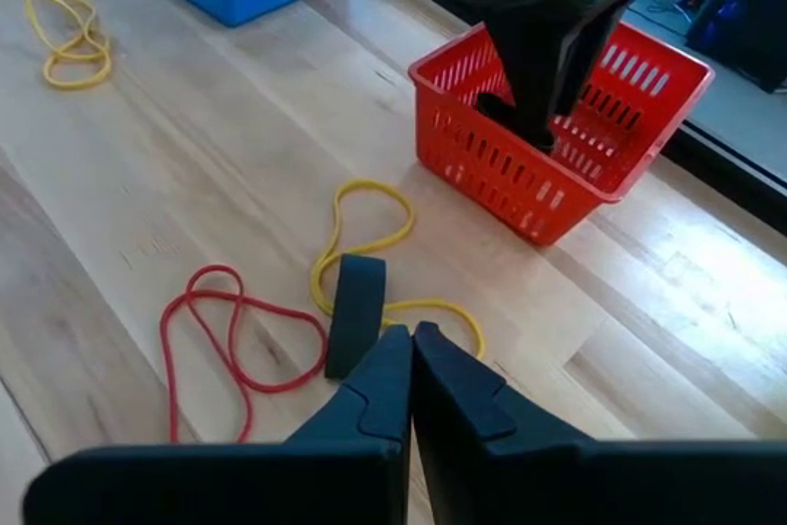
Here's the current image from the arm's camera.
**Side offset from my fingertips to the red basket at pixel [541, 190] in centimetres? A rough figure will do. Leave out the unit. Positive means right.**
+7

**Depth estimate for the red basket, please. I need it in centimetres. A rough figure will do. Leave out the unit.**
22

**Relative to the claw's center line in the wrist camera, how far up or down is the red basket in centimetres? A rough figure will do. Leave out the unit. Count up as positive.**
+1

